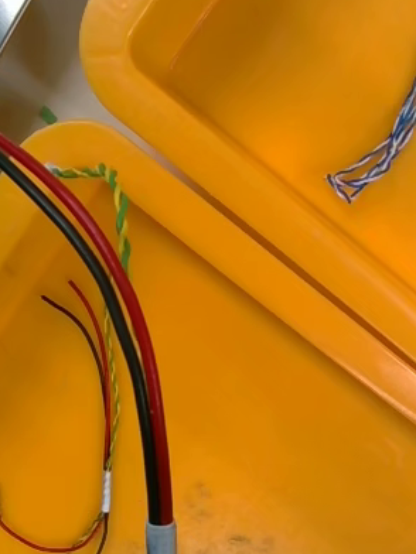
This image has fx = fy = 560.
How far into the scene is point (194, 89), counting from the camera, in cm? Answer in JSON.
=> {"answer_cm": 23.8}
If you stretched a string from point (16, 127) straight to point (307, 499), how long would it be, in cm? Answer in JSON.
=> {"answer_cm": 22.5}
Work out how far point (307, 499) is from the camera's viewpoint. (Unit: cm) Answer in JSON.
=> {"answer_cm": 27.7}
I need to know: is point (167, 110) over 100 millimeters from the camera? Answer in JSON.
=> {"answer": true}
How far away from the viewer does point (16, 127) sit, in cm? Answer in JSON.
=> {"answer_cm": 24.5}
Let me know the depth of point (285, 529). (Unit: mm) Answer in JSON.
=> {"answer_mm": 281}
